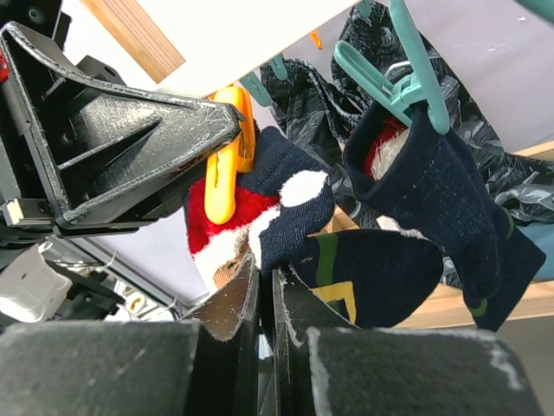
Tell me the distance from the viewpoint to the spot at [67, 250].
The camera is 63.0cm from the spot at [67, 250].
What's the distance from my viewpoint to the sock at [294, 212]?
It's 13.1cm away.
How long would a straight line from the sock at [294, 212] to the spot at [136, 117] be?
The distance is about 7.9cm.
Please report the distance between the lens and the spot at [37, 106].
Maybe 14.7cm.
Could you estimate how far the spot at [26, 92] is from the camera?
14.7cm.
